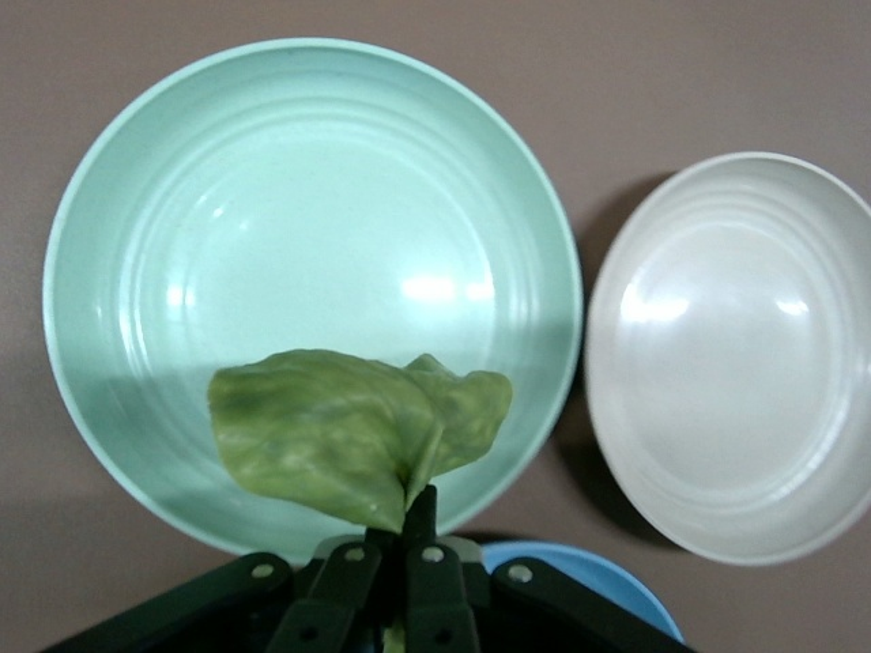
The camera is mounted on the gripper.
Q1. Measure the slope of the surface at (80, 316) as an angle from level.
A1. ~57°

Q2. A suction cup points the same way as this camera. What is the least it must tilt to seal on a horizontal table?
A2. ~16°

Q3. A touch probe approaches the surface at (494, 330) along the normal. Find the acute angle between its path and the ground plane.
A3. ~85°

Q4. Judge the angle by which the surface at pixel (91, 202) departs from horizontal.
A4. ~58°

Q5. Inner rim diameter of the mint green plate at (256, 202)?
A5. ~188 mm

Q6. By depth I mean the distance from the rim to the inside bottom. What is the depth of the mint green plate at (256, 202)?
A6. ~21 mm

